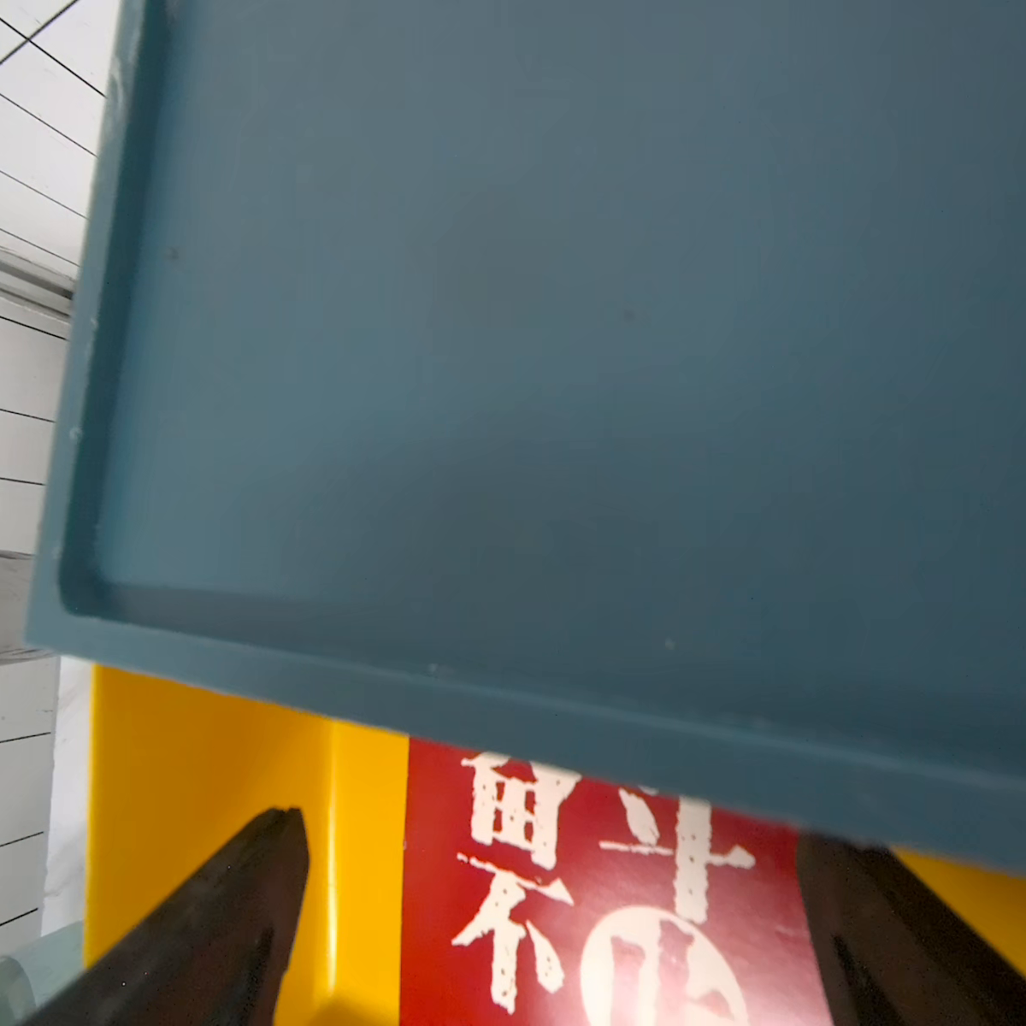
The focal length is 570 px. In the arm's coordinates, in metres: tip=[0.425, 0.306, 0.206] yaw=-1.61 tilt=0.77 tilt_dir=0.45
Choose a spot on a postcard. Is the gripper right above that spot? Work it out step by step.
Postcard: pixel (592, 913)
Where the gripper would land: (614, 794)
Offset right in the image ~ -0.006 m
Offset up in the image ~ -0.024 m
Image right, in the arm's axes = (cos(yaw), sin(yaw)) = (cos(-1.61), sin(-1.61)) = (-0.039, -0.999)
Image up, in the arm's axes = (-sin(yaw), cos(yaw)) = (0.999, -0.039)
Move = offset right * image right + offset up * image up = -0.006 * (-0.039, -0.999) + (-0.024) * (0.999, -0.039) = (-0.024, 0.007) m
Target = tip + move = (0.425, 0.306) + (-0.024, 0.007) = (0.401, 0.313) m
Length of the move = sqrt((-0.024)**2 + 0.007**2) = 0.025 m
Lined up (within 0.02 m)? 0.025 >= 0.02, so no
